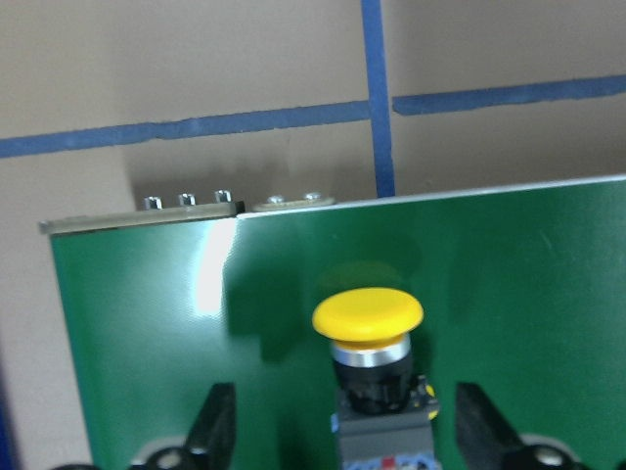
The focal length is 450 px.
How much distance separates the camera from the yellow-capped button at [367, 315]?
about 16.9 cm

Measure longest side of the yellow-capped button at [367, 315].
about 4.3 cm

